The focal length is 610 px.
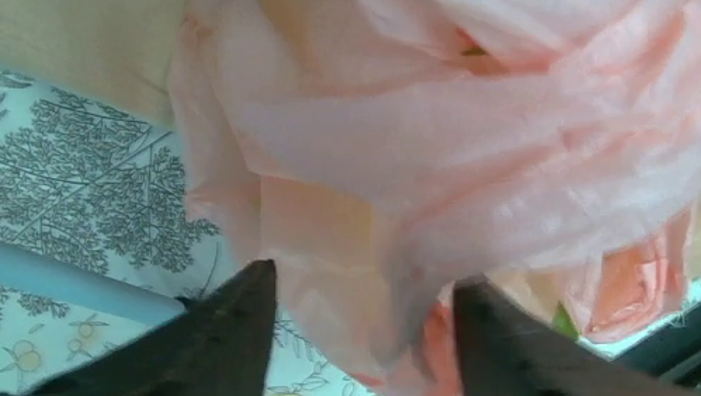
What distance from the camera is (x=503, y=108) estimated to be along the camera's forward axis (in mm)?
110

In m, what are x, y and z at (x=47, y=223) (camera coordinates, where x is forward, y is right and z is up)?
(0.284, -0.141, -0.012)

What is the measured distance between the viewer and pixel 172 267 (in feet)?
0.939

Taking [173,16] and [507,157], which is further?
[173,16]

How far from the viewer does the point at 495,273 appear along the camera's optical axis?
11.7 cm

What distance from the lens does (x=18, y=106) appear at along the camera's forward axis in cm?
28.2

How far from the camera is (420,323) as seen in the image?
0.131 metres

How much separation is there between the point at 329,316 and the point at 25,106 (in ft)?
0.639

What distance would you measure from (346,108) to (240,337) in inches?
1.92

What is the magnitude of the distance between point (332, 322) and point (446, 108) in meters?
0.085

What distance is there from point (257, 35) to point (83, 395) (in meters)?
0.110

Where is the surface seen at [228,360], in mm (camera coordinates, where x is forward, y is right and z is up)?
(97, -19, -26)

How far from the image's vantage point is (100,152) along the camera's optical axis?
283 millimetres

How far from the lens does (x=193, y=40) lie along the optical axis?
0.208 m

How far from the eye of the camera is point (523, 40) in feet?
0.362

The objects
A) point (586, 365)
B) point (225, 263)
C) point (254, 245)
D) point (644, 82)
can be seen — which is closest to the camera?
point (586, 365)

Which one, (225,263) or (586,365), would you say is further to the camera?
(225,263)

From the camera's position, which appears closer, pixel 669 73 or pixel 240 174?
pixel 669 73

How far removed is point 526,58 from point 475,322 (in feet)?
0.165

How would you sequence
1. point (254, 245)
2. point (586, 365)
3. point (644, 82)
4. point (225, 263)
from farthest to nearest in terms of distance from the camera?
point (225, 263) > point (254, 245) > point (644, 82) > point (586, 365)

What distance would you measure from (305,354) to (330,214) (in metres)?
0.135

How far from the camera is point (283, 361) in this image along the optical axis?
0.947 feet

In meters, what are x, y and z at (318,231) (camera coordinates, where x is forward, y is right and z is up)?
(0.177, -0.009, -0.010)
